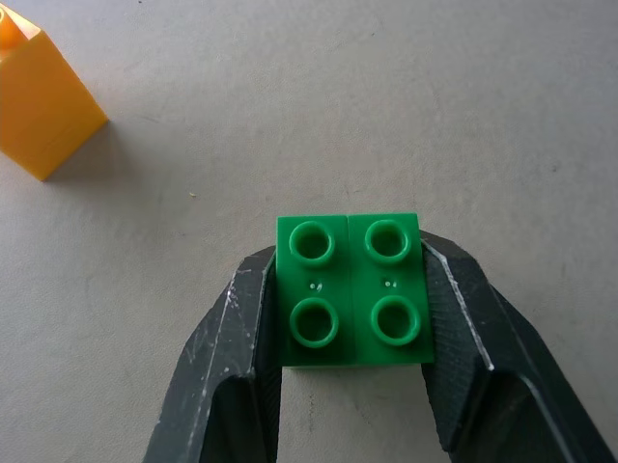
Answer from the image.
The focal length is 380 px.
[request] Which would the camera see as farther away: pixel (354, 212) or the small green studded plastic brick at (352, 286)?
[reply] pixel (354, 212)
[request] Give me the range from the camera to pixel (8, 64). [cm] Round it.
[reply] 10
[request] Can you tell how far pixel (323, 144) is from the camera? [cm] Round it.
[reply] 13
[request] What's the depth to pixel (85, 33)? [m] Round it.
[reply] 0.15
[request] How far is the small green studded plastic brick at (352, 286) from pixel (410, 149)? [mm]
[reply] 61
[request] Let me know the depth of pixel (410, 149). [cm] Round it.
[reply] 13
